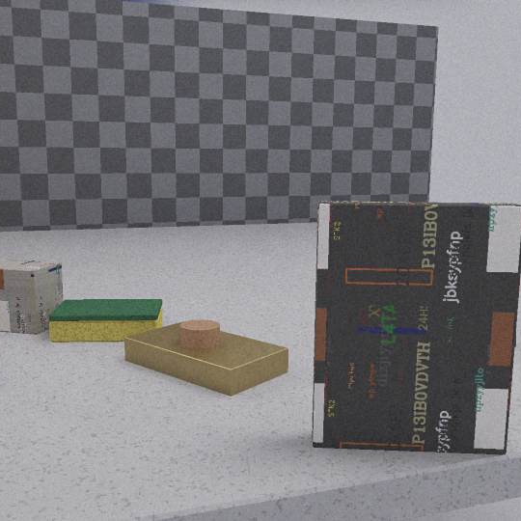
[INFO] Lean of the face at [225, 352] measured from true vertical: 90°
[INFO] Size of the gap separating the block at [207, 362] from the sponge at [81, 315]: 0.02 m
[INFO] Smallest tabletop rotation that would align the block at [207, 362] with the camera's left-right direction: 40°
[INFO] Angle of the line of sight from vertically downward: 80°
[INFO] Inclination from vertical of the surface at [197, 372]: 0°
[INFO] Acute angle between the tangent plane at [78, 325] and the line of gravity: 3°
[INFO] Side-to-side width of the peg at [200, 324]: 0.03 m
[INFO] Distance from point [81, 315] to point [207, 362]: 0.17 m
